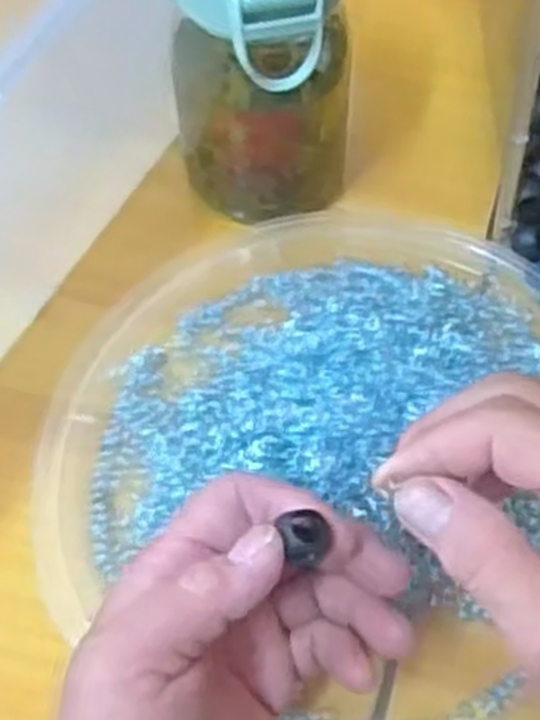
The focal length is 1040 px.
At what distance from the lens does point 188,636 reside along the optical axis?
0.930ft

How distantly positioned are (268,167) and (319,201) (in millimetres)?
32

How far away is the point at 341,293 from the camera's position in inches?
16.94

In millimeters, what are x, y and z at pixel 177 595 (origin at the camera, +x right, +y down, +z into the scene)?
(-25, 65, 287)

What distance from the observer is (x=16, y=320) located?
442 mm

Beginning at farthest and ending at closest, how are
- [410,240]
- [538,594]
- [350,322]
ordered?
[410,240], [350,322], [538,594]

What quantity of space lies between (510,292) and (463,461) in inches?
6.68

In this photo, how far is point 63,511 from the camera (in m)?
0.401

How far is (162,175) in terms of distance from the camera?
1.608 ft

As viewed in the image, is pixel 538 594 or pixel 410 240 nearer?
pixel 538 594

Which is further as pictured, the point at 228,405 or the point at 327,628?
the point at 228,405

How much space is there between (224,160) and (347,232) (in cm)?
6.2

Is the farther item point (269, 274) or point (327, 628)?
point (269, 274)

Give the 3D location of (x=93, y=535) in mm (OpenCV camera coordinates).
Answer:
(-66, 66, 397)

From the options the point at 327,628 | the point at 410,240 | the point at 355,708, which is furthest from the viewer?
the point at 410,240

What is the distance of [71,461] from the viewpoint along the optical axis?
410 millimetres

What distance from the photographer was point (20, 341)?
44.7 centimetres

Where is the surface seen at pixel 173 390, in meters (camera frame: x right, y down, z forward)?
(-0.038, 0.012, 0.423)

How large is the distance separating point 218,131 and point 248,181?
0.086ft

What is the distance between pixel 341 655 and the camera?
32.7 centimetres

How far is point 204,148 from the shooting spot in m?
0.444

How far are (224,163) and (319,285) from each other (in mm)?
66

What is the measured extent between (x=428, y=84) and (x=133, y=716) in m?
0.343
